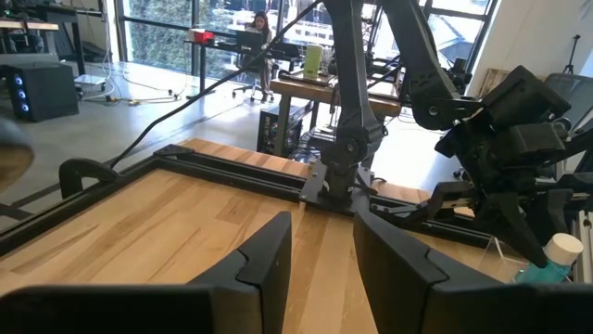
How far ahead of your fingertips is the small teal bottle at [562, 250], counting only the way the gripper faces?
about 5.4 inches
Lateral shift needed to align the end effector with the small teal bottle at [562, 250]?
right: 9.3 inches
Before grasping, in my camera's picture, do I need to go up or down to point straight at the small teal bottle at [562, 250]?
down
